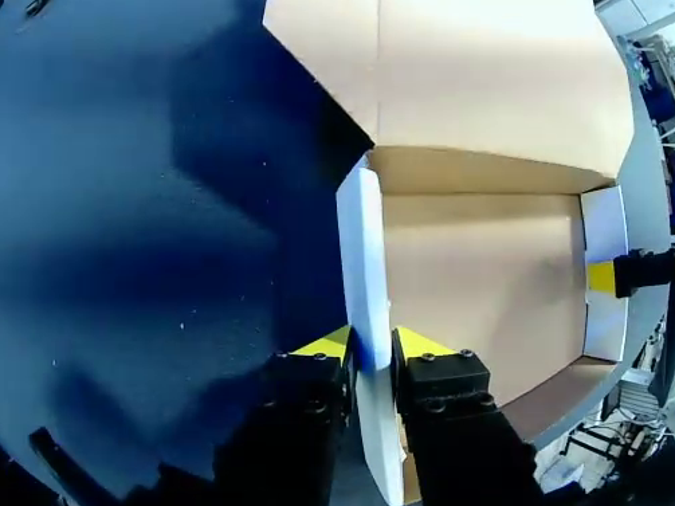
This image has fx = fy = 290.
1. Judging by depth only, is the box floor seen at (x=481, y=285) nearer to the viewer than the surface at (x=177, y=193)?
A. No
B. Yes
A.
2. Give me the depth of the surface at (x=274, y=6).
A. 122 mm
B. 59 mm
B.
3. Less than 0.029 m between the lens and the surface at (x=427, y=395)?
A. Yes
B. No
B.
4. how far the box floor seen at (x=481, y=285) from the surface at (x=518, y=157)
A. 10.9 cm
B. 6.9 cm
B.
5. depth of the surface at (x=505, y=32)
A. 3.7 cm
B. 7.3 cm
B.
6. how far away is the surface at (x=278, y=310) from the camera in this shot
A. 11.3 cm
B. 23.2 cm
A.
